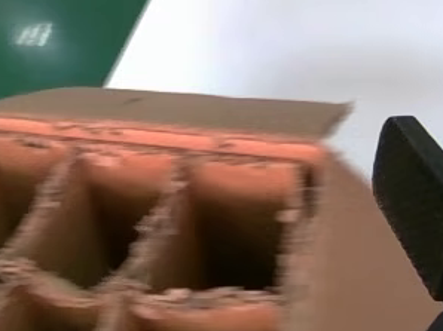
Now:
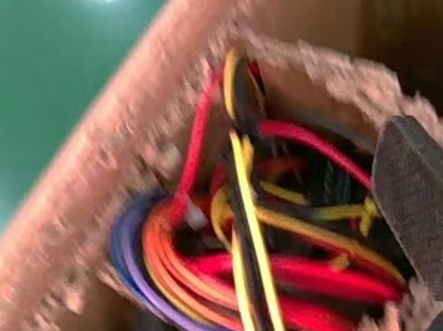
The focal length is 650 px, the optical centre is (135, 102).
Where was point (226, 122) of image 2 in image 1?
out of view
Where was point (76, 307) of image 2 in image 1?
out of view
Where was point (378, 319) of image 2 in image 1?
out of view
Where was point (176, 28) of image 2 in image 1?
out of view
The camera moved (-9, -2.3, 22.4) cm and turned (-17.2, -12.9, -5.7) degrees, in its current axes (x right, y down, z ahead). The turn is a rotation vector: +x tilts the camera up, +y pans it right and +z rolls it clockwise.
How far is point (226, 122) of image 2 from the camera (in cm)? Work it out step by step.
In image 1: out of view, so can't triangulate
Depth by eye ≈ 19.8 cm
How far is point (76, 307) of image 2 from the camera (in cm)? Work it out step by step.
In image 1: out of view, so can't triangulate
Depth by eye ≈ 17.6 cm
